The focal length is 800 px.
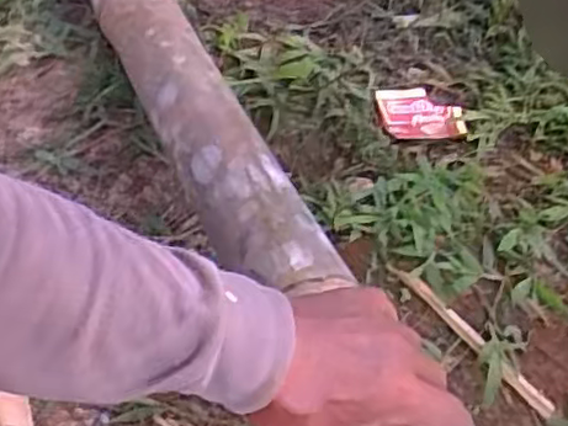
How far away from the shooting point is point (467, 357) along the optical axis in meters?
0.666

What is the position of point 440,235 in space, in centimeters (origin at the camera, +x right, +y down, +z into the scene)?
(14.4, 2.1, 73.2)

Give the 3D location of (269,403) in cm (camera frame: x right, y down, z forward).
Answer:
(-0.8, 10.0, 41.8)

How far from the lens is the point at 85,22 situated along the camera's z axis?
2.986ft

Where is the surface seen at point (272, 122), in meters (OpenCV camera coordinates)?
(-0.011, -0.091, 0.805)

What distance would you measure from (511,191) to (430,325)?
19.4cm

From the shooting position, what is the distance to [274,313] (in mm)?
417

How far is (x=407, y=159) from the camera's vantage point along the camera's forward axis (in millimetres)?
786

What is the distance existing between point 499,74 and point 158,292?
2.064 feet

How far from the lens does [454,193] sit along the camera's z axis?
2.471ft

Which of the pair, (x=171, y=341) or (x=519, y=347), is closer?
(x=171, y=341)

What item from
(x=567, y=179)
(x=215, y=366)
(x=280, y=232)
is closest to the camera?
(x=215, y=366)

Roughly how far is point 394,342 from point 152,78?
0.369 metres

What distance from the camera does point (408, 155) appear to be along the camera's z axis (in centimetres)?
79.6

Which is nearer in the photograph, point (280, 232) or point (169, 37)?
point (280, 232)

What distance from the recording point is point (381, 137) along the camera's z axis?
804 mm

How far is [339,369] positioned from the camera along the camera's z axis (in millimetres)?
428

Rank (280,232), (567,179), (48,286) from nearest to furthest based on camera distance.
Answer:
(48,286)
(280,232)
(567,179)

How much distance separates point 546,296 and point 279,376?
1.255 feet

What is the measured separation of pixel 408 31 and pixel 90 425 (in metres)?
0.580

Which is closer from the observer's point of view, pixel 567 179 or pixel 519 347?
pixel 519 347

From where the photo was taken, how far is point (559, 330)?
0.696 meters
